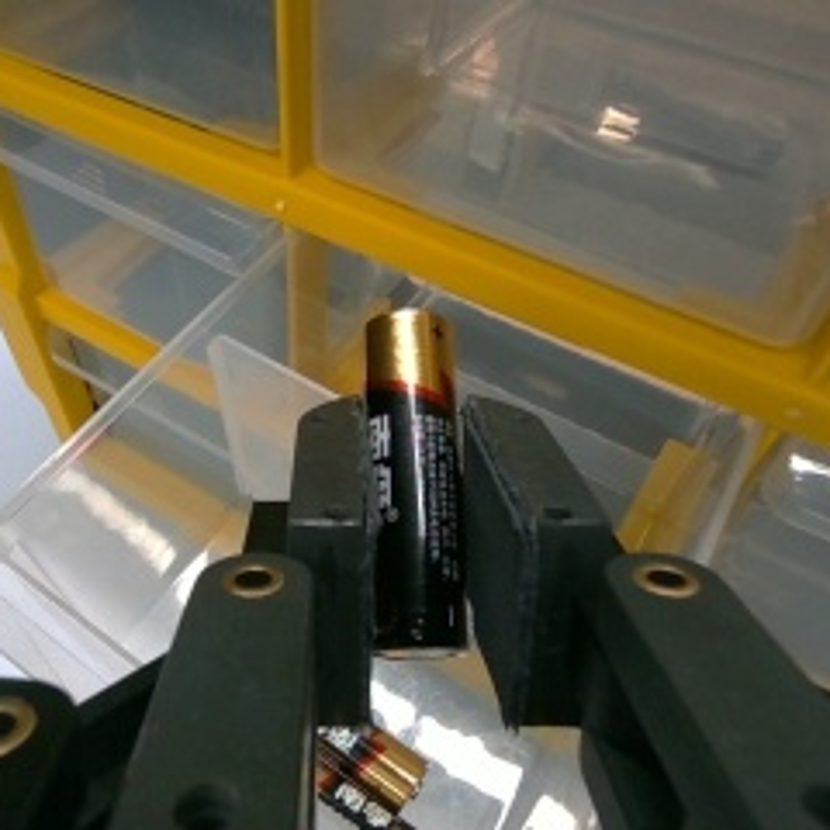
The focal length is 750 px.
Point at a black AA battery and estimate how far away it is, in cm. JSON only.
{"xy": [406, 337], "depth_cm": 9.5}
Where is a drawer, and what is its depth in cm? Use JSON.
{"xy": [686, 143], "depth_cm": 13.2}
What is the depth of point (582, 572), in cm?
7.2
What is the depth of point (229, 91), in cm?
17.9
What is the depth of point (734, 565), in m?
0.190
